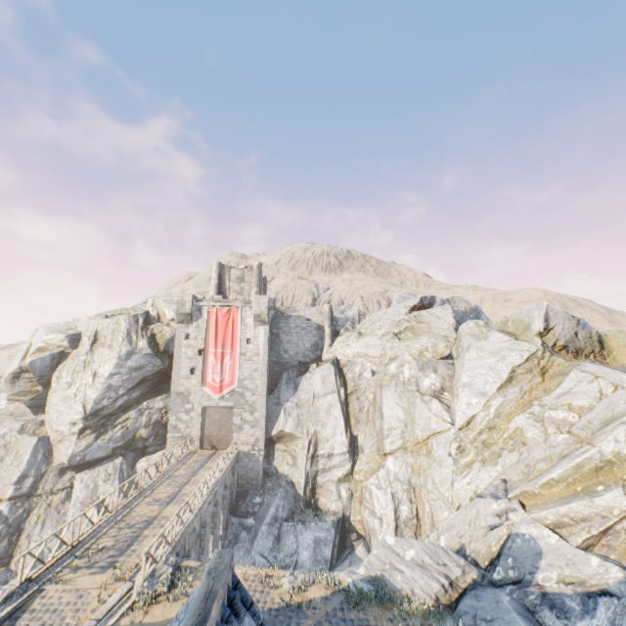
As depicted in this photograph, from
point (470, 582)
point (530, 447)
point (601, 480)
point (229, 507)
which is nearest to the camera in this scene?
point (470, 582)

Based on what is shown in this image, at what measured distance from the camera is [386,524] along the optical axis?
66.5 ft

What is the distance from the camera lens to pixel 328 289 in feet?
260

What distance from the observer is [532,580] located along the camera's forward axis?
10.4 m

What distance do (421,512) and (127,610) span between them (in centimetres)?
1595

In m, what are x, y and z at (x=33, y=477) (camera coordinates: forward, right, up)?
(27.23, -24.30, -14.34)

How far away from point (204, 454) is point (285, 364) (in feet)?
37.1

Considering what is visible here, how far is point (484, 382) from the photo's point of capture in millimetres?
20625

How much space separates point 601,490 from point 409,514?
11222mm

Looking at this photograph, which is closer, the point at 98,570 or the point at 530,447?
the point at 98,570

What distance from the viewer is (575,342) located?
20.9 m

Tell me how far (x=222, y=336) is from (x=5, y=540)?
22126 millimetres

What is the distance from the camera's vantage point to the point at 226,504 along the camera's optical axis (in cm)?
2527

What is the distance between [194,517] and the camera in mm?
16516

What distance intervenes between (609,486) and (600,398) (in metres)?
6.94

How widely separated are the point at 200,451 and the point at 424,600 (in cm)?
2309

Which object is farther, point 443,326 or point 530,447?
point 443,326

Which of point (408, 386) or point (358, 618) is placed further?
point (408, 386)

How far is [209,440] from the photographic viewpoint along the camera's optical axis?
96.7 ft

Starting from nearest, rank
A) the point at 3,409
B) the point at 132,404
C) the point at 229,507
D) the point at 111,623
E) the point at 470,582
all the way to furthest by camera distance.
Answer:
the point at 111,623, the point at 470,582, the point at 229,507, the point at 132,404, the point at 3,409

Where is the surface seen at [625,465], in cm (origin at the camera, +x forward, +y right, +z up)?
(1185, 1183, -576)

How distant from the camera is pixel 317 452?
2764 centimetres

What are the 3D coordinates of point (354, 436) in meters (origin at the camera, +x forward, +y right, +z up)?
(27.41, 3.64, -10.83)
